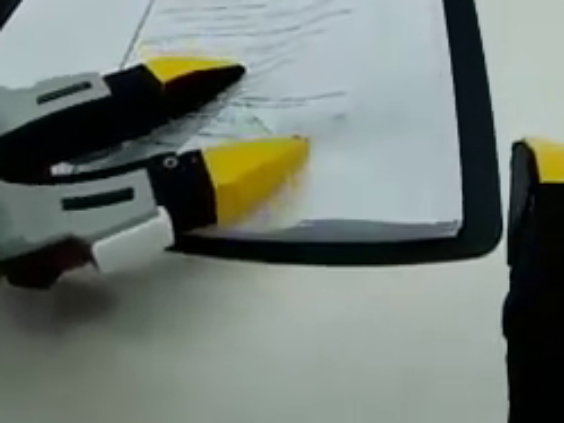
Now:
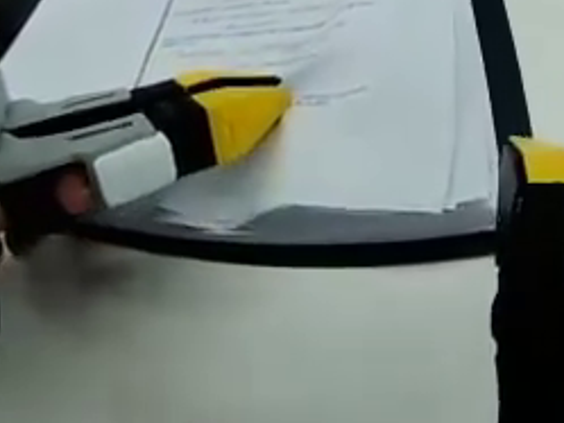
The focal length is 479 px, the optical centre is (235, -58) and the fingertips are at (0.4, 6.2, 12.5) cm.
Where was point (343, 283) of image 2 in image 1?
[333, 282]
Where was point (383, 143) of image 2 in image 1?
[357, 146]
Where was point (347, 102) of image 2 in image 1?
[324, 105]
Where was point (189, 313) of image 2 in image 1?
[179, 306]
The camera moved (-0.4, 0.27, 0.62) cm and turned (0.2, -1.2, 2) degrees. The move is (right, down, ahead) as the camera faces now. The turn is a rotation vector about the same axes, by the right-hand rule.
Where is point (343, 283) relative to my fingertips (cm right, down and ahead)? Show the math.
In image 1: (333, 282)
Lens distortion: too large to triangulate
Depth by eye ≈ 13.8 cm
Right of the camera ≈ 3.9 cm
Down from the camera ≈ 12.4 cm
From the fingertips = (right, down, depth) − fingertips = (3.9, 12.4, 13.8) − (0.4, 6.2, 12.5) = (3.5, 6.2, 1.3) cm
If I closed now, would that point be between the fingertips? no
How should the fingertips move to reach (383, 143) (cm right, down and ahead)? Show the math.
In image 1: (357, 146)
Lens distortion: too large to triangulate
Depth by eye ≈ 16.9 cm
Right of the camera ≈ 5.7 cm
Down from the camera ≈ 7.9 cm
From the fingertips = (right, down, depth) − fingertips = (5.7, 7.9, 16.9) − (0.4, 6.2, 12.5) = (5.3, 1.7, 4.4) cm
If I closed now, would that point be between the fingertips? no
